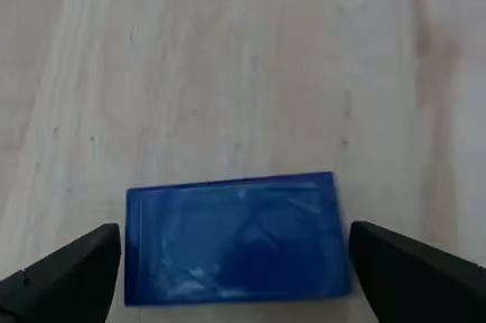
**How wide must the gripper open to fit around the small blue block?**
About 3.3 centimeters

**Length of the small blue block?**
About 6.1 centimeters

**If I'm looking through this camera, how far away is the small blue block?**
About 10.2 centimeters

